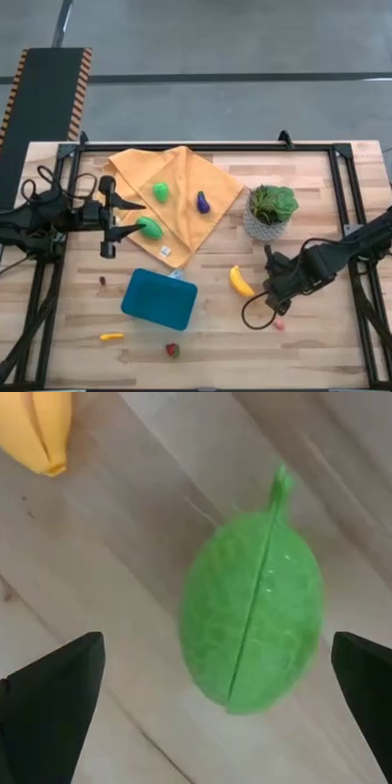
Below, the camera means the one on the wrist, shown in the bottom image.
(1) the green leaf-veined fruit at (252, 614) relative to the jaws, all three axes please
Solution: 0.3 inches right, 0.4 inches up and 0.1 inches forward
